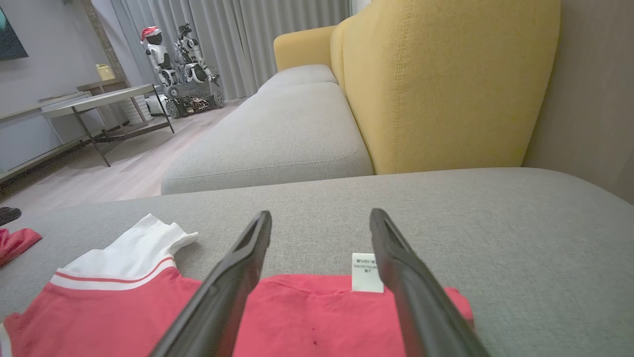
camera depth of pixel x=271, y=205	36.1 centimetres
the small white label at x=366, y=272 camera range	21.6 centimetres
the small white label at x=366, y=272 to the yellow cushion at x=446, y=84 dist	38.9 centimetres
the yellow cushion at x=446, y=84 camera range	42.9 centimetres
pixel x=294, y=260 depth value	25.7 centimetres
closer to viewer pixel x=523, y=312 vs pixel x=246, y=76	Pixel x=523, y=312
